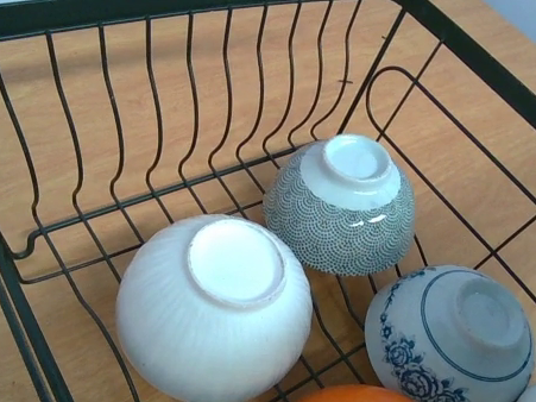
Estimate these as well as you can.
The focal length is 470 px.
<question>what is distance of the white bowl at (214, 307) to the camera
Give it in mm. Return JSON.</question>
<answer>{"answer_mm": 234}</answer>
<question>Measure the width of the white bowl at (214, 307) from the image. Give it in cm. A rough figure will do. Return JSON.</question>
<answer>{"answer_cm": 11}</answer>
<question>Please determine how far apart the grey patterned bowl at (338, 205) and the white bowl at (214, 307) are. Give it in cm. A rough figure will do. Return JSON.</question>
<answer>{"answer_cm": 12}</answer>
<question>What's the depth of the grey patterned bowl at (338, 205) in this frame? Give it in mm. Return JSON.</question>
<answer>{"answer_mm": 311}</answer>
